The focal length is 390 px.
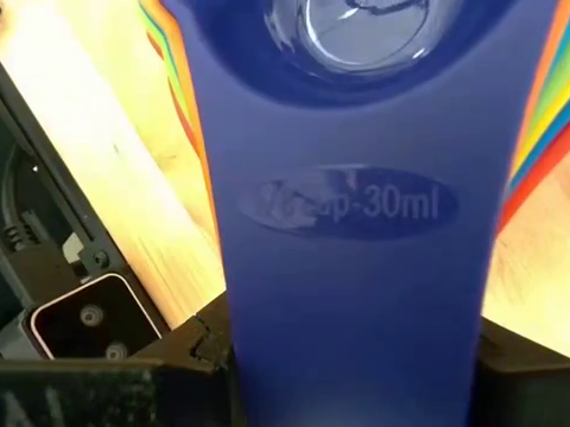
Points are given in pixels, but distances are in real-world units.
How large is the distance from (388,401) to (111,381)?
46 mm

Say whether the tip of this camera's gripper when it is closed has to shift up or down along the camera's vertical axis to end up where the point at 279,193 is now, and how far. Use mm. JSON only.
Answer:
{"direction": "up", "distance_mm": 21}

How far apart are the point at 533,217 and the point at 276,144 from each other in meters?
0.106

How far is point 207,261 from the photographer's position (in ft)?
0.546

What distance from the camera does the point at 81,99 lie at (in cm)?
16.9

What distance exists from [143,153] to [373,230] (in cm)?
13.7

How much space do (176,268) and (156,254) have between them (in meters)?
0.012

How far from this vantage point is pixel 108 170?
17.2cm

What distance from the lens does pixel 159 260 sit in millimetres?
175

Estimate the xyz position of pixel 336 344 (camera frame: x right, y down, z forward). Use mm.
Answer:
(8, 20, 59)

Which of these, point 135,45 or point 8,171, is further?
point 8,171

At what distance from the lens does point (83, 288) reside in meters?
0.151

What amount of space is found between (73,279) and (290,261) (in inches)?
5.30

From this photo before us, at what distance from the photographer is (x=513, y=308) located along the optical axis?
12.9 centimetres

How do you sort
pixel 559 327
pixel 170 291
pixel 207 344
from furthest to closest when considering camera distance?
pixel 170 291, pixel 559 327, pixel 207 344

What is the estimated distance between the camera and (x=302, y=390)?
6.4 cm

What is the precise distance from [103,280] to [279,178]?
13.5 cm

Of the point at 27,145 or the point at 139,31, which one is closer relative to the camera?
the point at 139,31

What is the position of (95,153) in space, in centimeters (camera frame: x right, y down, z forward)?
(-8.6, -2.7, 17.3)

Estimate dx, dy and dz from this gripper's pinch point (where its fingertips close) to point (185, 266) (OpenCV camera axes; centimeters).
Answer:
(-5.4, 0.5, 6.2)

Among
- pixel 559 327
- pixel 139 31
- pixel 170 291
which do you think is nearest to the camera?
pixel 559 327

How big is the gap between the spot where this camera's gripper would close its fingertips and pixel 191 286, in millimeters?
83

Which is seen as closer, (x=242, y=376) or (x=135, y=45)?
(x=242, y=376)

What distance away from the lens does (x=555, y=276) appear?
12.2cm

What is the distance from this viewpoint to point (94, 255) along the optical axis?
0.174 m

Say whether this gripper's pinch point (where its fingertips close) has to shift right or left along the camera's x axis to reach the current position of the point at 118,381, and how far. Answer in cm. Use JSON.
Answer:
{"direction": "left", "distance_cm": 2.4}

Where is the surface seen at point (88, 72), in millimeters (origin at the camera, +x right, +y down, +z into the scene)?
(-85, -61, 164)
